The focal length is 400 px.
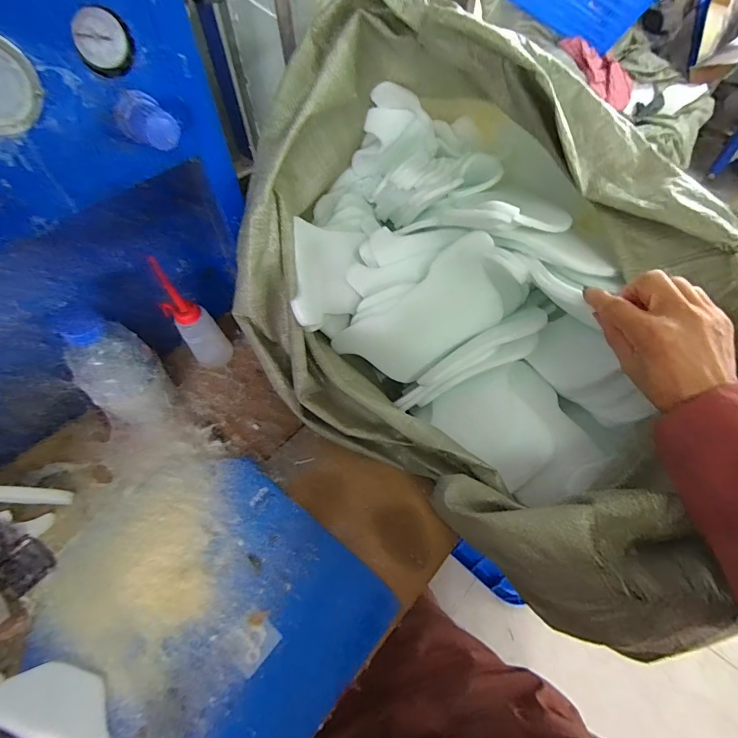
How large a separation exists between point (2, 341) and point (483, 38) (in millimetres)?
606

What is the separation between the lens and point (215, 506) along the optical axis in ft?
1.59

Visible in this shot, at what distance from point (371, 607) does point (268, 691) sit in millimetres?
122

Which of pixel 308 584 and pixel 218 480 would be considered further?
pixel 218 480

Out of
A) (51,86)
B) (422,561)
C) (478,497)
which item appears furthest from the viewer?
(422,561)

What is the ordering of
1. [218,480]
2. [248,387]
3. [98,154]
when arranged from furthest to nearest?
[248,387] → [218,480] → [98,154]

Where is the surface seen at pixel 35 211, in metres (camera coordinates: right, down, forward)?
(-0.260, -0.123, 0.315)

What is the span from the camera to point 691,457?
1.041 ft

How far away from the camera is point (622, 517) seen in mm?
346

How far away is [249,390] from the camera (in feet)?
1.91

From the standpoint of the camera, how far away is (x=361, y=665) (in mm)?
405

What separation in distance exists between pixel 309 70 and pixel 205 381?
40.9 centimetres

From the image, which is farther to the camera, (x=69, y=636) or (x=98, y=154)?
(x=69, y=636)

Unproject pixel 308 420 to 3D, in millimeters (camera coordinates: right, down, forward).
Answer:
(-73, 62, 487)

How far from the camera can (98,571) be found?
1.459ft

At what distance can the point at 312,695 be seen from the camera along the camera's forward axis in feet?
1.26

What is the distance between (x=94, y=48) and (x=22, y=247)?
0.730ft

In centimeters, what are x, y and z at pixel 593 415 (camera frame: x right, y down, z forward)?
(27.0, 5.6, 48.5)

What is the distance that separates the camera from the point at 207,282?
0.60 metres

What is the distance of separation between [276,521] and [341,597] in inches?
4.45

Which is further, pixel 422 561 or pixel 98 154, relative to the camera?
pixel 422 561

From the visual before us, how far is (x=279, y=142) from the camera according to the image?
1.340ft

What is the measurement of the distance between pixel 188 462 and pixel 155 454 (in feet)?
0.16
